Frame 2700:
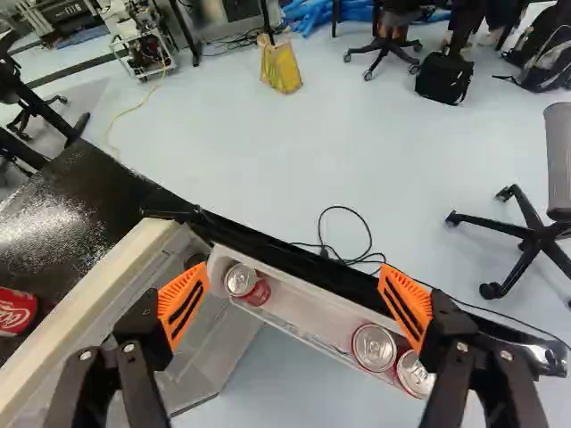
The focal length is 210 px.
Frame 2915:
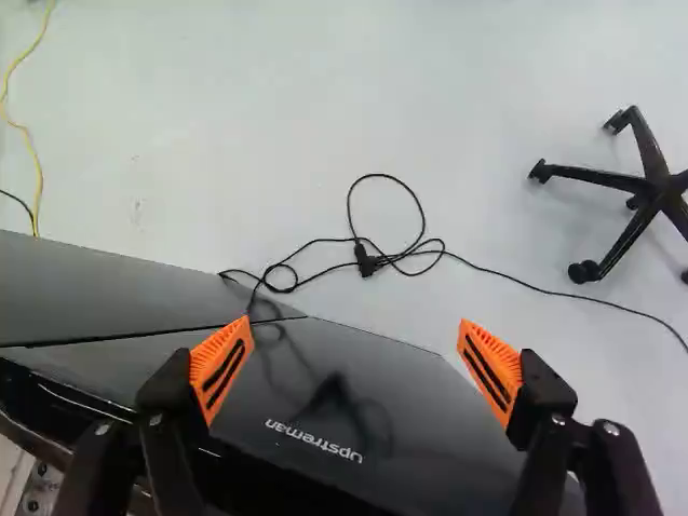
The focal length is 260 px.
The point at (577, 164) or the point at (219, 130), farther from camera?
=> That's the point at (219, 130).
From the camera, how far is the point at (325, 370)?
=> I'd say 31.8 centimeters.
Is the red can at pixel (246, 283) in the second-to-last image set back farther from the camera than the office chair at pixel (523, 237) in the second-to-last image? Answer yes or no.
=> No.
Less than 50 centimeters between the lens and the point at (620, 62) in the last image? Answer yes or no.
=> No.
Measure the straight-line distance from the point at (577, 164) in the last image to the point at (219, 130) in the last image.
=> Around 143.4 centimeters.
